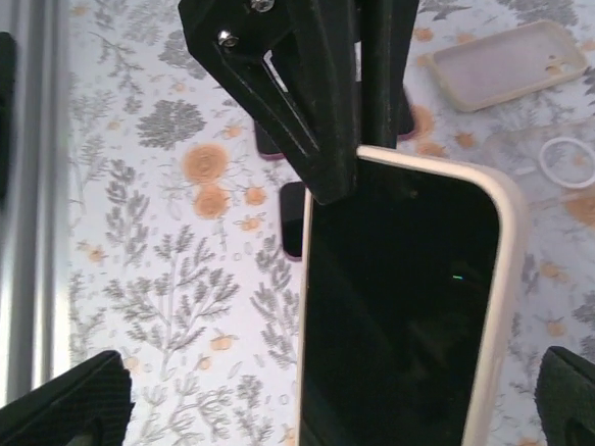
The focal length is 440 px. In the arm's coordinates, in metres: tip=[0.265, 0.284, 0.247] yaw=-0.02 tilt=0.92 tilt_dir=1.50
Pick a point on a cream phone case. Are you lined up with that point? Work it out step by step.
Cream phone case: at (488, 178)
Going straight down, the gripper lands at: (329, 405)
Offset right in the image ≈ 0.036 m
Offset up in the image ≈ 0.045 m
Image right, in the arm's axes = (cos(yaw), sin(yaw)) = (cos(-0.02), sin(-0.02)) = (1.000, -0.020)
Image up, in the arm's axes = (-sin(yaw), cos(yaw)) = (0.020, 1.000)
Move = offset right × image right + offset up × image up = 0.036 × (1.000, -0.020) + 0.045 × (0.020, 1.000) = (0.037, 0.044) m
New position = tip + move = (0.265, 0.284) + (0.037, 0.044) = (0.302, 0.328) m
Distance to move = √(0.037² + 0.044²) = 0.057 m
Lined up (within 0.02 m)? 0.057 ≥ 0.02, so no
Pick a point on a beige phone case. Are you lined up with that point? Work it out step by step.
Beige phone case: at (503, 65)
Going straight down, the gripper lands at: (329, 405)
Offset right in the image ≈ 0.180 m
Offset up in the image ≈ 0.333 m
Image right, in the arm's axes = (cos(yaw), sin(yaw)) = (cos(-0.02), sin(-0.02)) = (1.000, -0.020)
Image up, in the arm's axes = (-sin(yaw), cos(yaw)) = (0.020, 1.000)
Move = offset right × image right + offset up × image up = 0.180 × (1.000, -0.020) + 0.333 × (0.020, 1.000) = (0.187, 0.329) m
New position = tip + move = (0.265, 0.284) + (0.187, 0.329) = (0.452, 0.613) m
Distance to move = √(0.187² + 0.329²) = 0.378 m
Lined up (within 0.02 m)? 0.378 ≥ 0.02, so no
